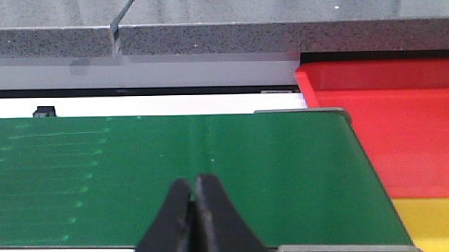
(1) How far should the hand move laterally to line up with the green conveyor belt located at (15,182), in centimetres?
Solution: 12.5 centimetres left
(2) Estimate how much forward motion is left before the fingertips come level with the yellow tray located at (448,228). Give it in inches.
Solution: 7.2 inches
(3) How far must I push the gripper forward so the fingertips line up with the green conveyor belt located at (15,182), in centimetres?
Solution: 17.4 centimetres
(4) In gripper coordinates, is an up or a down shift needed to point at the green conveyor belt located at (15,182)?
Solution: Down
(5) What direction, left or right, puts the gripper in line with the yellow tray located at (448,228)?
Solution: Right
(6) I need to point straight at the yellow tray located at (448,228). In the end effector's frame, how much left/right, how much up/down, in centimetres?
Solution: 18.4 centimetres right and 14.2 centimetres down
